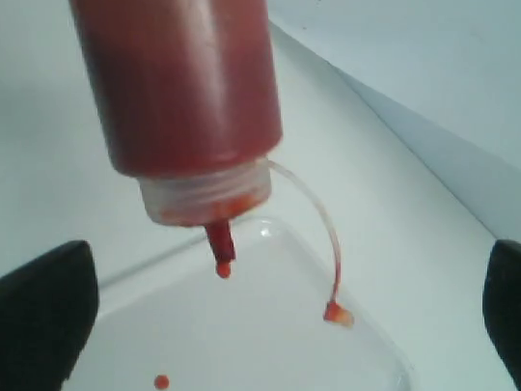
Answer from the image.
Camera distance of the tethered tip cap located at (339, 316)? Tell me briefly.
Somewhere near 38.9 centimeters.
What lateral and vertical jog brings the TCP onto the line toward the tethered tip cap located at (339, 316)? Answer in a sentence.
Shift 4.7 centimeters right and 17.6 centimeters down.
